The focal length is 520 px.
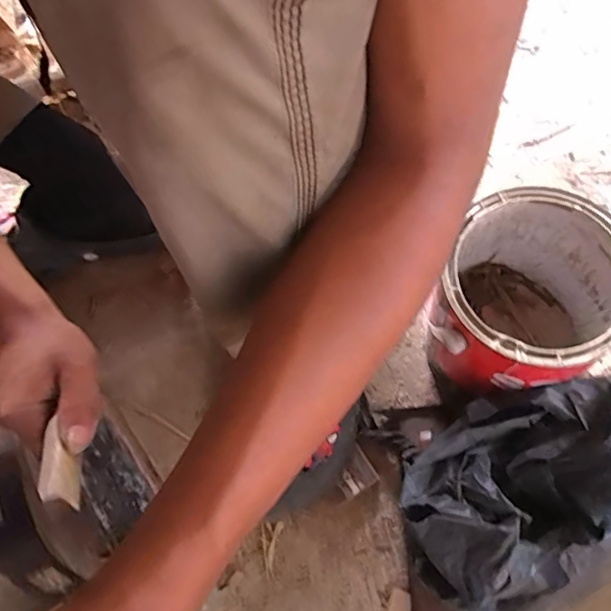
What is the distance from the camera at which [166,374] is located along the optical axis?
559mm

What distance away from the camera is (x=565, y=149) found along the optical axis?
0.634 metres

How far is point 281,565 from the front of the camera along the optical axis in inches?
18.58

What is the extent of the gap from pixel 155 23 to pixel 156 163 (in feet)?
0.174

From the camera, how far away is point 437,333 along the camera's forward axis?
0.406 m

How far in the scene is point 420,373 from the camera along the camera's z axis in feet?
1.692

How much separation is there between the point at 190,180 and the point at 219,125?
0.027m

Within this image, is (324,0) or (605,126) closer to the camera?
(324,0)

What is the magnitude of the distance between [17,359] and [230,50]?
0.332m

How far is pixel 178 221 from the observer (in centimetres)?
21.4

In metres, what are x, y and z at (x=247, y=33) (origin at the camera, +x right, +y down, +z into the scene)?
(-0.016, -0.076, 0.148)

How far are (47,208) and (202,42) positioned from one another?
466mm

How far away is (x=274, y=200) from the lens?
219 mm

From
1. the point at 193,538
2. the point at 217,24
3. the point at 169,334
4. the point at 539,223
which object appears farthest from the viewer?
the point at 169,334

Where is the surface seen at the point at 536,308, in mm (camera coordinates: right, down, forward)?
(238, 3, 512)

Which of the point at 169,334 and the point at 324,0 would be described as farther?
the point at 169,334

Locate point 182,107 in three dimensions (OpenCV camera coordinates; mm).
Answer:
(-37, -60, 161)

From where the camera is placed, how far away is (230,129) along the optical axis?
17.9 cm

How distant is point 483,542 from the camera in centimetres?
35.9

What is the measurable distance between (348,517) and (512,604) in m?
0.158

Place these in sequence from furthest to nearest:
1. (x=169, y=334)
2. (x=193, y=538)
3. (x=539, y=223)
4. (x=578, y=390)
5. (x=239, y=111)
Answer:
(x=169, y=334), (x=539, y=223), (x=578, y=390), (x=193, y=538), (x=239, y=111)

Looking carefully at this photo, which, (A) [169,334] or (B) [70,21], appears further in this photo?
(A) [169,334]

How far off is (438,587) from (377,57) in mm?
363
